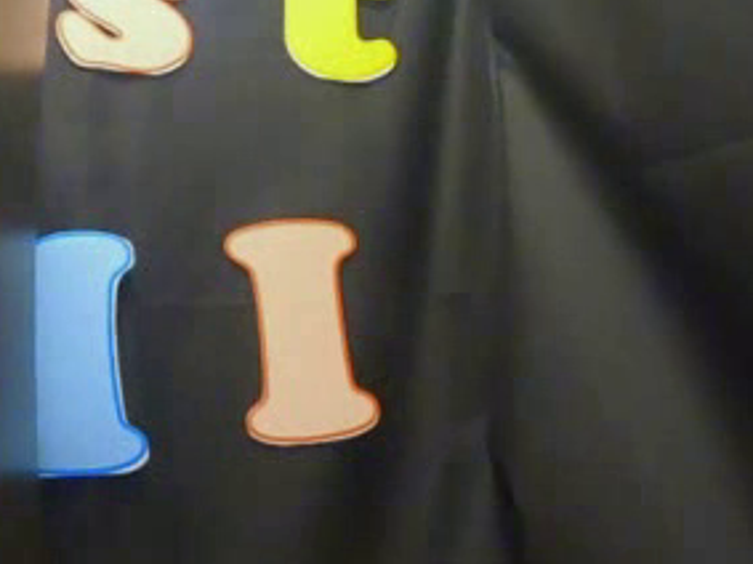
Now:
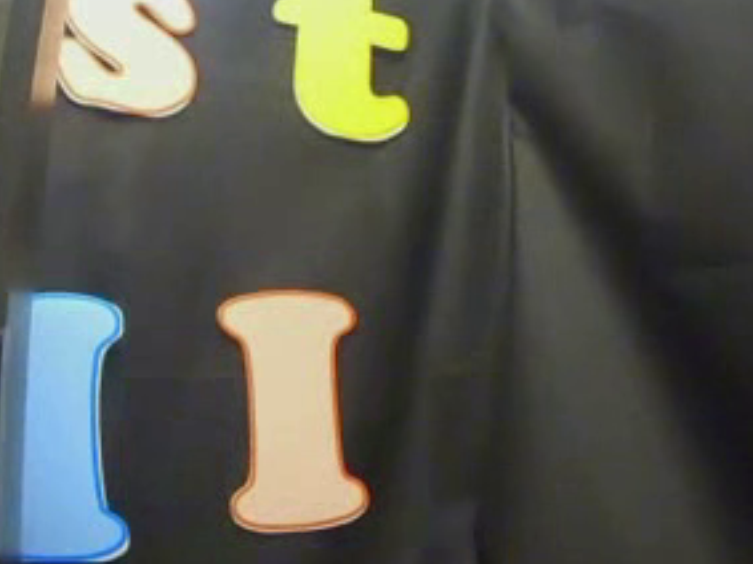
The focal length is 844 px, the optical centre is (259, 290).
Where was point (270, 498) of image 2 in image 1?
[283, 413]
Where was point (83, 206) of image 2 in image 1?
[91, 157]
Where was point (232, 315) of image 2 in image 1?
[238, 245]
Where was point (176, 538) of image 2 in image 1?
[195, 451]
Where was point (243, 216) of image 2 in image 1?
[243, 156]
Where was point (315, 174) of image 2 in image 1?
[310, 114]
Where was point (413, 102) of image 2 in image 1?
[400, 43]
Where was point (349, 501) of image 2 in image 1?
[361, 413]
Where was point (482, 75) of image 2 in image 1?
[467, 15]
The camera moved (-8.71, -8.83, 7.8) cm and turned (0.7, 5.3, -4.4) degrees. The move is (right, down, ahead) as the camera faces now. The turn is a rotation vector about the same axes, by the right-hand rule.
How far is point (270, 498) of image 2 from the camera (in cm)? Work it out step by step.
In image 1: (283, 413)
Lens distortion: too large to triangulate
Estimated depth ≈ 93.3 cm
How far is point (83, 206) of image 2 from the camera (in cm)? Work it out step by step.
In image 1: (91, 157)
Lens distortion: too large to triangulate
Estimated depth ≈ 92.2 cm
